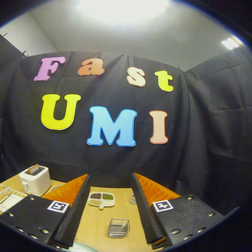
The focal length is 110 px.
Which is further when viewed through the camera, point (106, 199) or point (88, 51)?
point (88, 51)

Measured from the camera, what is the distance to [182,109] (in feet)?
3.114

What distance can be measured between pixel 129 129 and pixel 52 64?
96.3 cm

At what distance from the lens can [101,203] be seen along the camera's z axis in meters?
0.482

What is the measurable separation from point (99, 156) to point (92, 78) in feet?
2.200

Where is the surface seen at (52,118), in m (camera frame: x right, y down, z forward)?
(-0.520, -0.068, 0.694)

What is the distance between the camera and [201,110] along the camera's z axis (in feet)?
2.730

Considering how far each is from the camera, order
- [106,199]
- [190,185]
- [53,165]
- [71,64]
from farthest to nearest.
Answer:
[71,64] > [190,185] > [53,165] > [106,199]

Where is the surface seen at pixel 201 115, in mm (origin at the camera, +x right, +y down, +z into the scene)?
(646, -107, 828)

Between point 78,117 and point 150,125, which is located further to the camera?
point 150,125

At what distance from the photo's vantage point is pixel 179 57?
1038mm

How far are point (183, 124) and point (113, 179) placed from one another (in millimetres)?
774

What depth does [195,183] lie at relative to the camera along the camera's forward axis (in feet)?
2.247

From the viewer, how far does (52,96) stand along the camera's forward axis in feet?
2.323

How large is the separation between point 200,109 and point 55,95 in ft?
3.885

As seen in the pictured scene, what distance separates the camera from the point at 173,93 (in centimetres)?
97.0

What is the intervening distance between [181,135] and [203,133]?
0.201 metres

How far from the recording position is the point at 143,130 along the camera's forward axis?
0.852m

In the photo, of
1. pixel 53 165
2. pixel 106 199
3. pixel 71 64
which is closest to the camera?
pixel 106 199

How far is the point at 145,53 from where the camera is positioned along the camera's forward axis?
3.205ft

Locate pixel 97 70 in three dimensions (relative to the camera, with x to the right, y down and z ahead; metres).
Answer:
(-0.218, -0.531, 0.827)

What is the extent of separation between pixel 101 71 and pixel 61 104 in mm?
453

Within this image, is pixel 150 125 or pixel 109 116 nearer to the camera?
pixel 109 116
